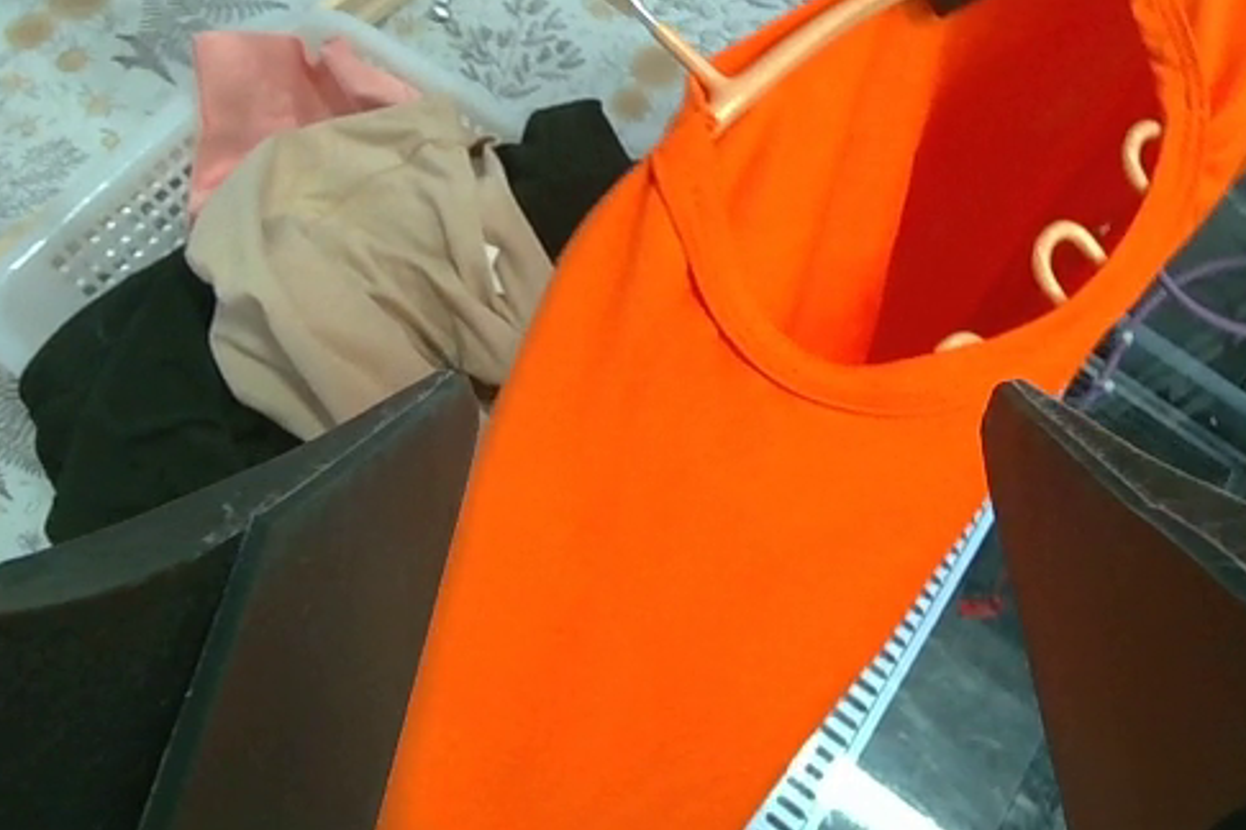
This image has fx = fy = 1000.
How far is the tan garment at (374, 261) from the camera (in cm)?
47.7
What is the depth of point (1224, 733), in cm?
7.7
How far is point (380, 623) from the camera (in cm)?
11.2
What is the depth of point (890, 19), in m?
0.269
